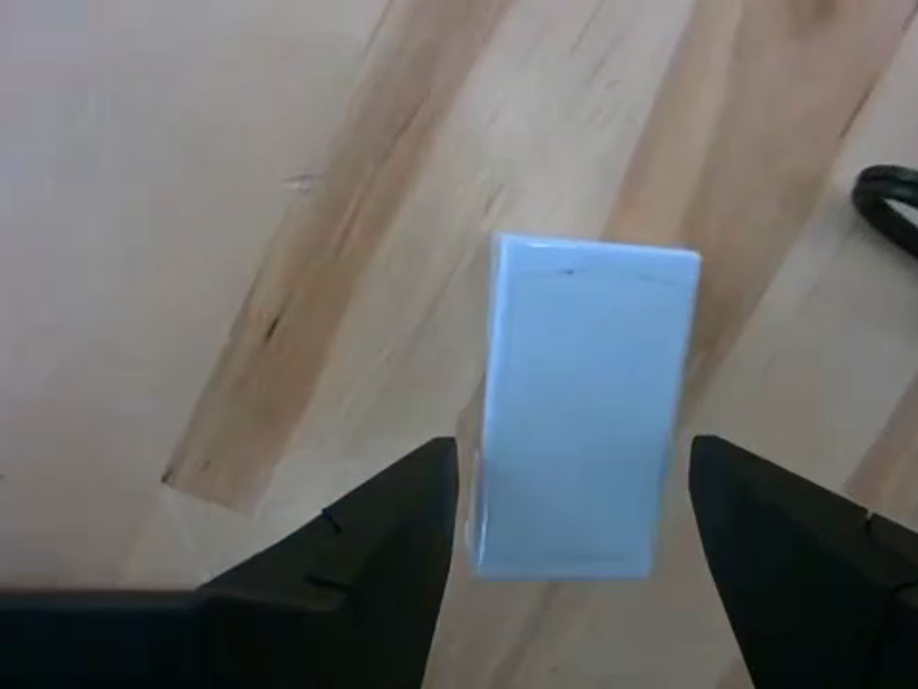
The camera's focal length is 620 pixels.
> How much jaw opening does the small white cube at (590, 297) require? Answer in a sentence.
The small white cube at (590, 297) is approximately 1.3 inches in width.
> What size is the small white cube at (590, 297) along its longest edge? Answer in a sentence.
The true length of the small white cube at (590, 297), not its pixel size, is 2.3 inches.
